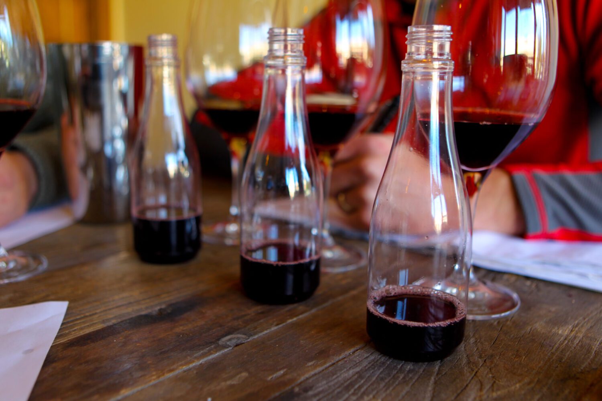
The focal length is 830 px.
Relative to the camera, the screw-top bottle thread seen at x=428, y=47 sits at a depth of 46.7 cm.
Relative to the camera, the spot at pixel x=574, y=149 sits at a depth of 96.2 cm.
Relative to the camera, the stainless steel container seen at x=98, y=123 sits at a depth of 76.0 cm.
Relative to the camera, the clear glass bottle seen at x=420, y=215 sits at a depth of 49.2 cm.
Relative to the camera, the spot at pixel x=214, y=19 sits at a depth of 72.5 cm.
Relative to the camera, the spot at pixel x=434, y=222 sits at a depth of 49.3 cm.
